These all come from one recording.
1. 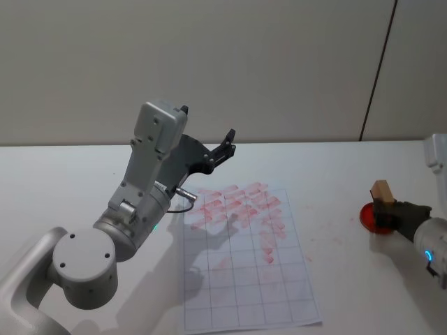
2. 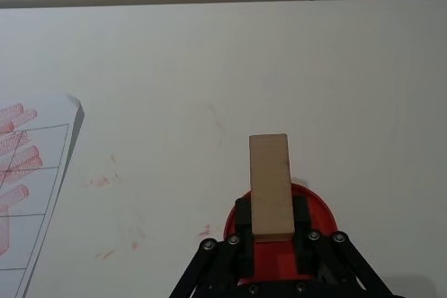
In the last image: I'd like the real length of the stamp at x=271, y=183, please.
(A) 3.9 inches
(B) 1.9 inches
B
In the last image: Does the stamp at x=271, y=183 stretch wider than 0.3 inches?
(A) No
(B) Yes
B
